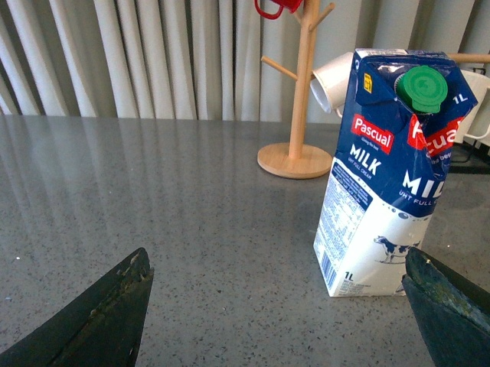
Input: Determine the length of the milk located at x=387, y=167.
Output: around 20.5 cm
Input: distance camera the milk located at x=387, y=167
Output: around 21.7 cm
